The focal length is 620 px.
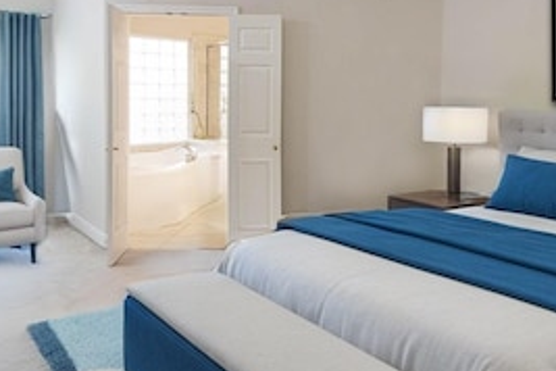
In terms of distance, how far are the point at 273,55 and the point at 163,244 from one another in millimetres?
2028

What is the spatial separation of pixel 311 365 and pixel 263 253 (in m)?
1.02

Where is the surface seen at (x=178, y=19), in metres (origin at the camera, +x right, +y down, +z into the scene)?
(-1.26, -2.16, 8.05)

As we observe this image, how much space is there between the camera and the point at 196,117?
8.55m

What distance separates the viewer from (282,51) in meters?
5.09

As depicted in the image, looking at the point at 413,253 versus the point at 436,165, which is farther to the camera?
the point at 436,165

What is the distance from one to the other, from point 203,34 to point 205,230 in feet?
10.2

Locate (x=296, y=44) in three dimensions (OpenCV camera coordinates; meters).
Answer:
(0.17, -1.19, 5.13)

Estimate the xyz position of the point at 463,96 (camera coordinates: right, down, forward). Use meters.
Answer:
(1.49, -0.71, 4.82)

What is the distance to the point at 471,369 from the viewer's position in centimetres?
188

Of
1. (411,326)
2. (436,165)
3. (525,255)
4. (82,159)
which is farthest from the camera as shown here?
(82,159)

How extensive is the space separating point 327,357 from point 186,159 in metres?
5.69

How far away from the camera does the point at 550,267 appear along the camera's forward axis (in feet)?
7.74

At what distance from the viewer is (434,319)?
2.09 meters

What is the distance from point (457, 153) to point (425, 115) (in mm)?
416

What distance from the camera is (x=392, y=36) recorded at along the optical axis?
500cm

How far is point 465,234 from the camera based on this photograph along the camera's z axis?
3.02 metres

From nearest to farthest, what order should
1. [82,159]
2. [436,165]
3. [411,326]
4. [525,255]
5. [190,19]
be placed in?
[411,326]
[525,255]
[436,165]
[82,159]
[190,19]

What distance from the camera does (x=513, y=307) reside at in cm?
210

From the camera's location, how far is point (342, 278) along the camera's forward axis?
8.42ft

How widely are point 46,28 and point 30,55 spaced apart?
16.2 inches
